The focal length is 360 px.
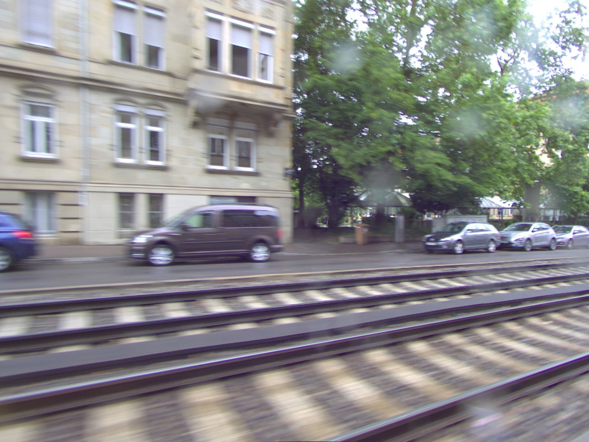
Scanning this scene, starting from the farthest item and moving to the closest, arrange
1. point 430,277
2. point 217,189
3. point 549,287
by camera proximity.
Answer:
point 217,189
point 430,277
point 549,287

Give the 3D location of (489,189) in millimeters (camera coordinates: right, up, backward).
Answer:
(10247, 1593, -18569)

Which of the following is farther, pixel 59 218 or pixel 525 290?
pixel 59 218

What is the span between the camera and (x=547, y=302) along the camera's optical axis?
6.19m

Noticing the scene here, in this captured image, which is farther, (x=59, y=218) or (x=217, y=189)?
(x=217, y=189)

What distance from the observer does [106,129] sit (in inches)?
545

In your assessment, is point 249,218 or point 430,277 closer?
point 430,277

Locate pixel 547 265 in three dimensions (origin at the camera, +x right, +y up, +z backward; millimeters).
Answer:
(8484, -1415, -11710)

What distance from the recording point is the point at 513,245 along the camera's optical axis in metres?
21.0

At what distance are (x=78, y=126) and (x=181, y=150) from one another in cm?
357

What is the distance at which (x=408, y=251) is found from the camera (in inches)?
619

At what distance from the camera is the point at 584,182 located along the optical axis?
98.0 feet

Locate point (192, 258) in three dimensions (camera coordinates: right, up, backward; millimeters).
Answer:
(-3291, -1164, -11891)

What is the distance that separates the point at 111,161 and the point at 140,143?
1.26 meters

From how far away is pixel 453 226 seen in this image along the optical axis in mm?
18319

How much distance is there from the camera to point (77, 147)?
13.5 metres

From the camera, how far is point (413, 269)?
9.61 m

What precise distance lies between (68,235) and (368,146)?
1229cm

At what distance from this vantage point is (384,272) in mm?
9047

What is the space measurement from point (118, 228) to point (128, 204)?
98 cm

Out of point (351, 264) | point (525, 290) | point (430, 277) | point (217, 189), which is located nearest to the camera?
point (525, 290)

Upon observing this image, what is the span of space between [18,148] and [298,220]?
75.0ft

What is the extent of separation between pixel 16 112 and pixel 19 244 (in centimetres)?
603
